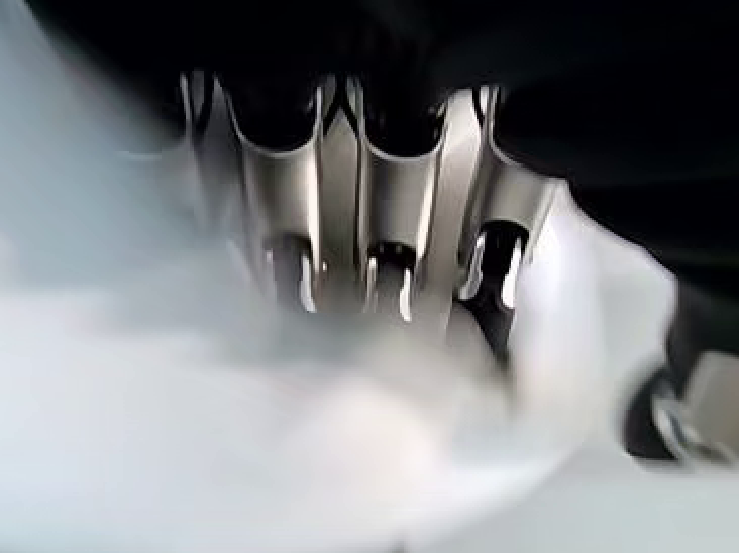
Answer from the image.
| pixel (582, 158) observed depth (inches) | 3.0 |
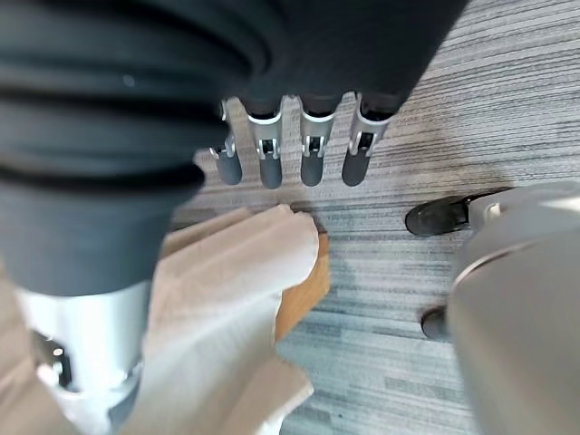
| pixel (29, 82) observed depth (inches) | 1.7 |
